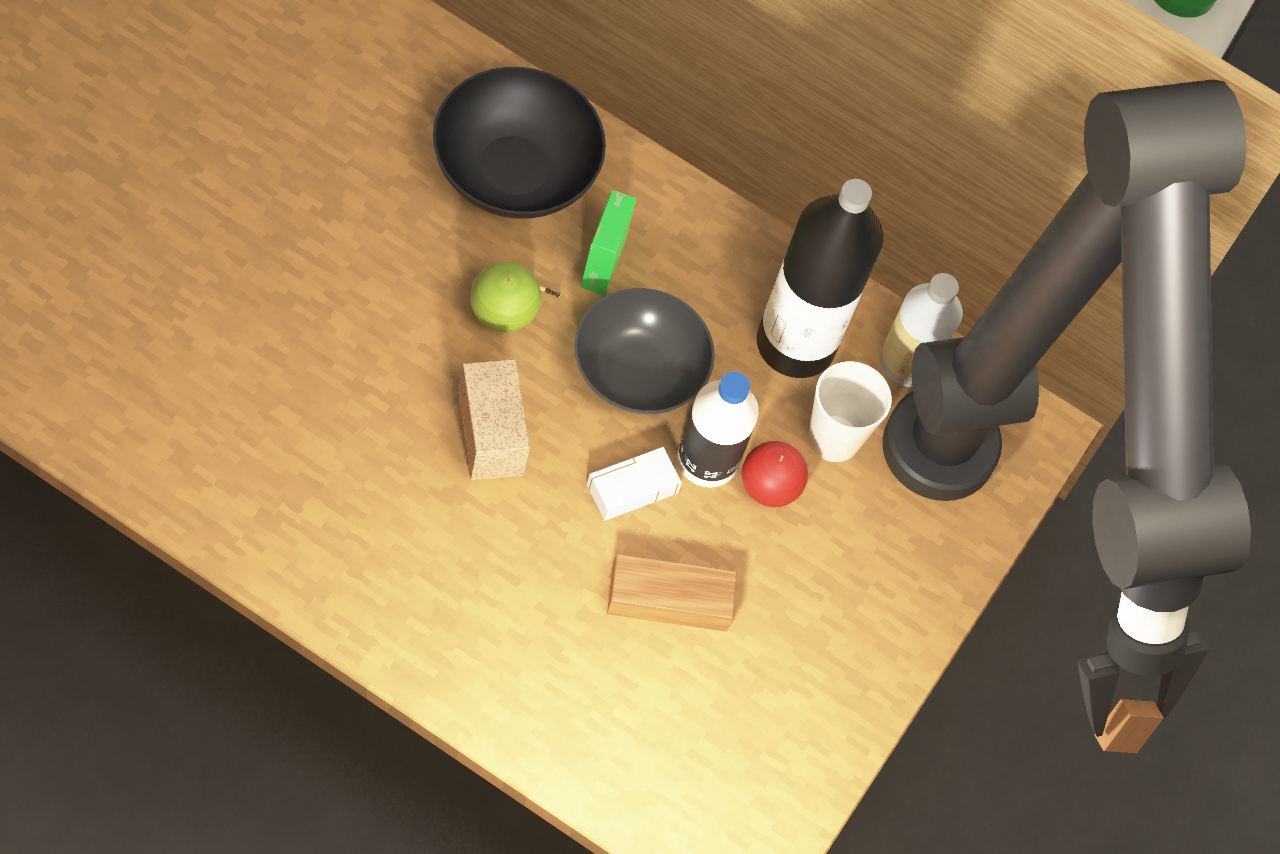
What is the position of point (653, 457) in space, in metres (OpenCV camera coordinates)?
(0.014, 0.032, 2.817)

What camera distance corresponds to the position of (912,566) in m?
2.833

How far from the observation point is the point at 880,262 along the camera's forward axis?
3.562 metres

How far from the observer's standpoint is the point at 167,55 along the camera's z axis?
117.52 inches

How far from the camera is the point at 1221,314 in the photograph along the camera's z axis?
3.916 m

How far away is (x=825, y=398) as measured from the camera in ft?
9.373

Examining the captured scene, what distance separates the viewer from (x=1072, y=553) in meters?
3.710

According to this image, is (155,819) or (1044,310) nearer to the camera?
(1044,310)

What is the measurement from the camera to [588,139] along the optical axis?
9.759 feet

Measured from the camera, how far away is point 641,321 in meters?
2.902

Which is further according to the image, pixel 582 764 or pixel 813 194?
pixel 813 194

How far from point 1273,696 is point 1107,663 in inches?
52.67

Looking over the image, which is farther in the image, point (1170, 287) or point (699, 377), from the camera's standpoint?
point (699, 377)

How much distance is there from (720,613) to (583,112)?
1.968 ft

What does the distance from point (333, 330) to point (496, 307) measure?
0.176 m

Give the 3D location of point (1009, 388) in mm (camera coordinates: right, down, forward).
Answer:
(364, -38, 2682)

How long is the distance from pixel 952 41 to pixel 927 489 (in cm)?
58.8
